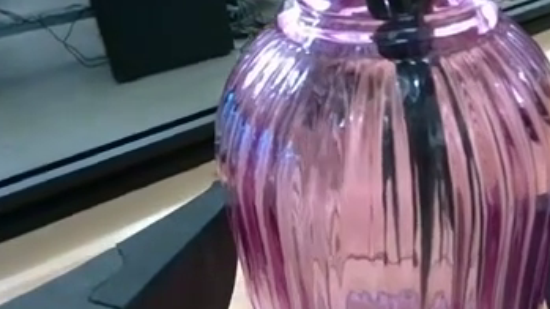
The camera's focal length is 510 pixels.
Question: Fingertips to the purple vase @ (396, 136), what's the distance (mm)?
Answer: 42

